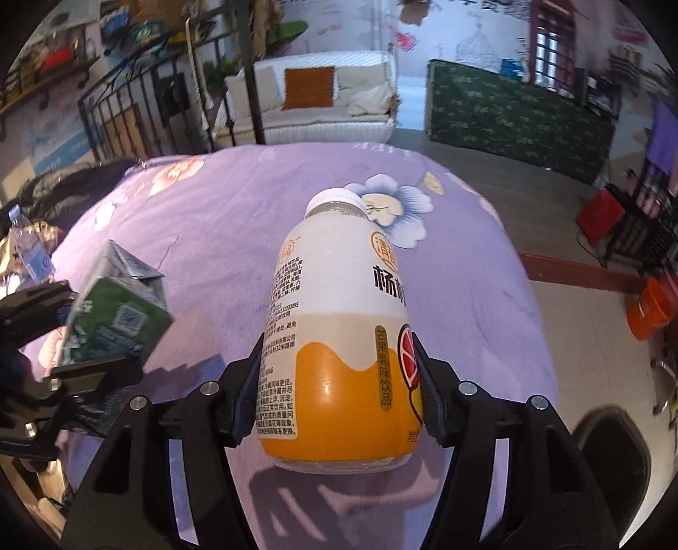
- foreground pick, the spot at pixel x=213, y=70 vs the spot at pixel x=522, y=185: The spot at pixel x=522, y=185.
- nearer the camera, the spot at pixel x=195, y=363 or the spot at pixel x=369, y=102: The spot at pixel x=195, y=363.
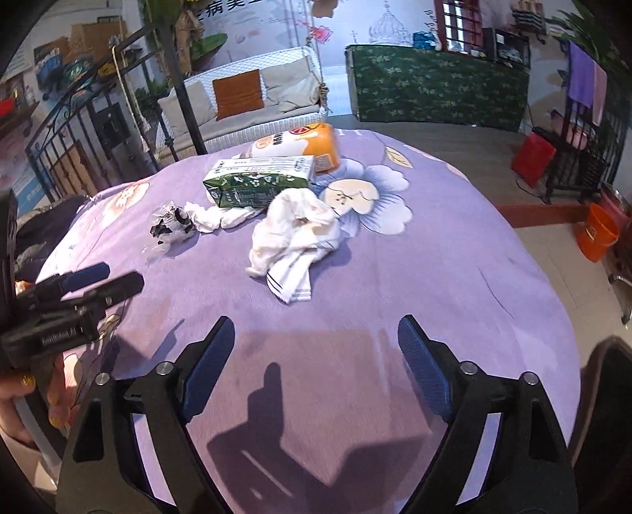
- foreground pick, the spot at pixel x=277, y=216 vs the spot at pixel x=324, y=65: The spot at pixel x=277, y=216.
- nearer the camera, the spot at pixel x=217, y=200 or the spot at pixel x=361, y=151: The spot at pixel x=217, y=200.
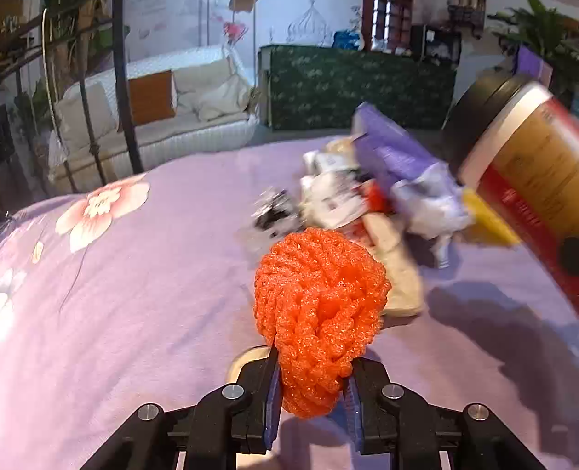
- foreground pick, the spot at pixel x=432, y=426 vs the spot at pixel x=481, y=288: The spot at pixel x=432, y=426.
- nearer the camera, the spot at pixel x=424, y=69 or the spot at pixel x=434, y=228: The spot at pixel x=434, y=228.
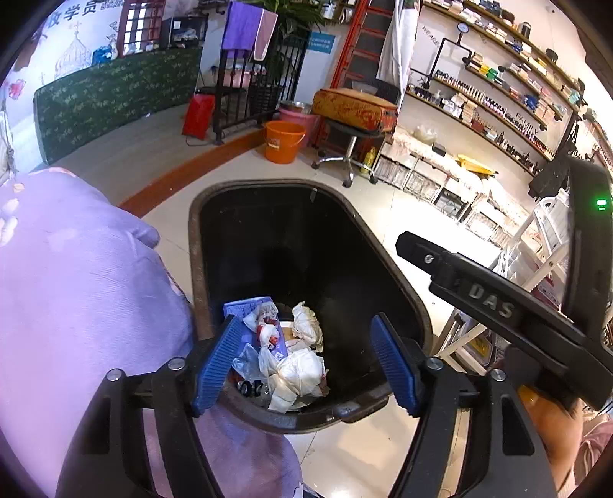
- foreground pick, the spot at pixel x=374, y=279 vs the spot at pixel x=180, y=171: The spot at pixel x=374, y=279.
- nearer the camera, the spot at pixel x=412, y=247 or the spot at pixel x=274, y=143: The spot at pixel x=412, y=247.
